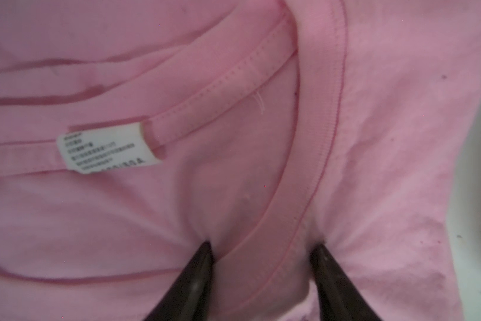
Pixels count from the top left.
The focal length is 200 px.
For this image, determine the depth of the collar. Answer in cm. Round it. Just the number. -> 8
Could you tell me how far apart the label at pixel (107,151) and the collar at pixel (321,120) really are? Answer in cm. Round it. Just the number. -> 9
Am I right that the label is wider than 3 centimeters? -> no
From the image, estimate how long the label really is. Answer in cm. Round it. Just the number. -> 3
